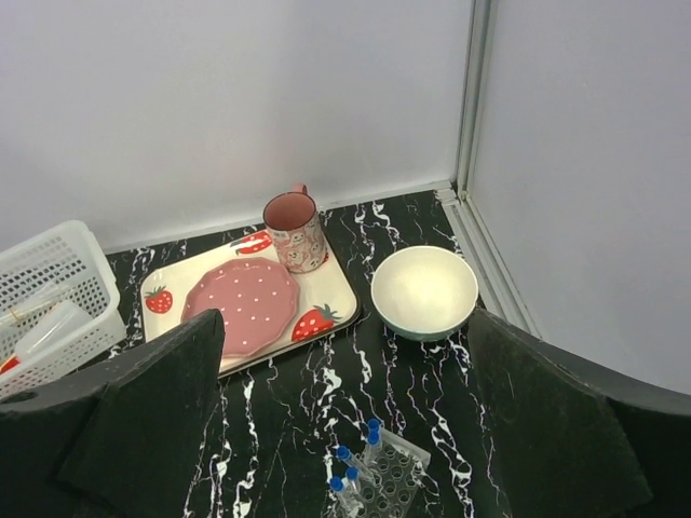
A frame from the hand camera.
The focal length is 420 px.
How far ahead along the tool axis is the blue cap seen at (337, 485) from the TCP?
about 1.2 inches
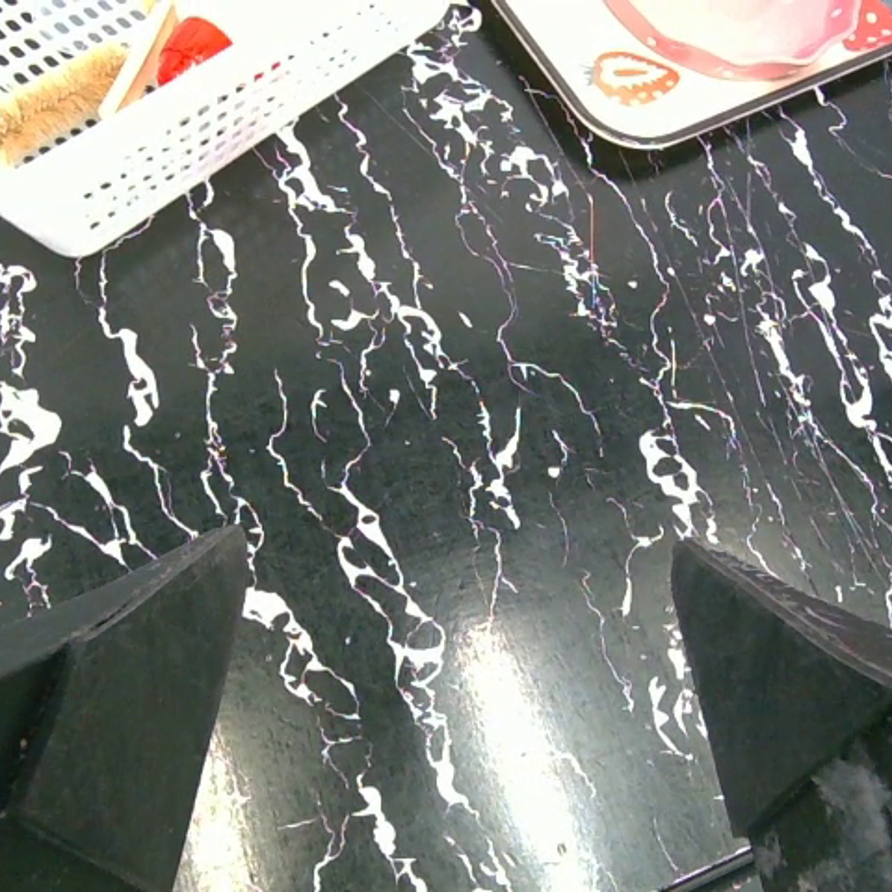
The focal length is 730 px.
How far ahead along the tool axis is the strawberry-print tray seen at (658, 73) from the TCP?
about 16.0 inches
